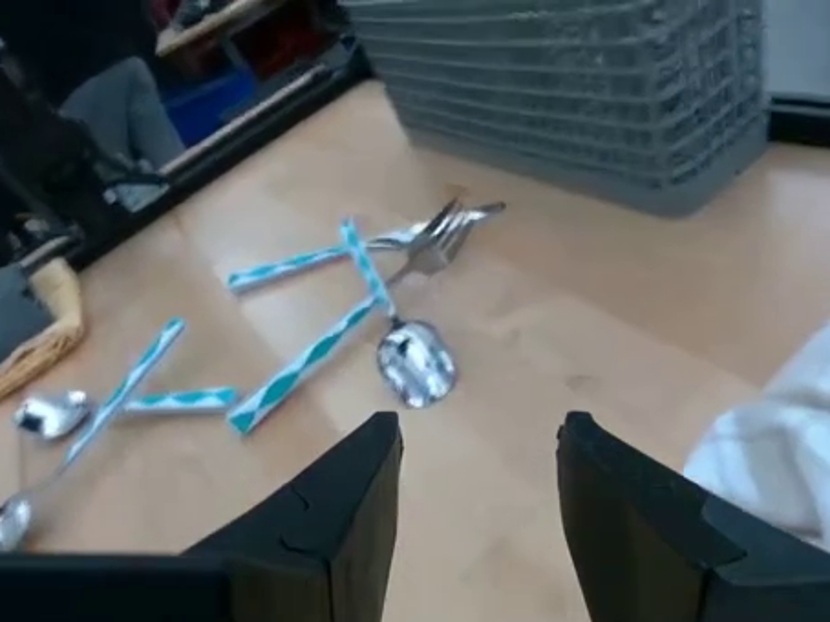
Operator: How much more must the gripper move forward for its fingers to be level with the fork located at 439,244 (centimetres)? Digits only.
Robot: 30.9
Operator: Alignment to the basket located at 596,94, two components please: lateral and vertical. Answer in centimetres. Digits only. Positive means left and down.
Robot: -8.0, -6.5
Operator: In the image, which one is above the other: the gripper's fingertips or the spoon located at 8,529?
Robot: the gripper's fingertips
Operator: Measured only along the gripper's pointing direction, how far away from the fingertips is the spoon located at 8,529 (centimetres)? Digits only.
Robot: 18.7
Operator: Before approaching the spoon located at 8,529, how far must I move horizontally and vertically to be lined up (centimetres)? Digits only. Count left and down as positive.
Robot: 25.7, 17.5
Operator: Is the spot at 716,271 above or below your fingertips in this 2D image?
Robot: above
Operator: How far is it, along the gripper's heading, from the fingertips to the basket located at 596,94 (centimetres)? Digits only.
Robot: 23.8
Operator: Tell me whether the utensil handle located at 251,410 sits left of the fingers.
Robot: yep
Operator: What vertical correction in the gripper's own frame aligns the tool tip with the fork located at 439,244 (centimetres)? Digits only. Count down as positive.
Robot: 3.0
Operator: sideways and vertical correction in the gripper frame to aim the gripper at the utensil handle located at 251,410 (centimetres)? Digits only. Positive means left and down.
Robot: 11.1, 10.6
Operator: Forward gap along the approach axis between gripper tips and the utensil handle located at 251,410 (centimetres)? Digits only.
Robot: 20.8
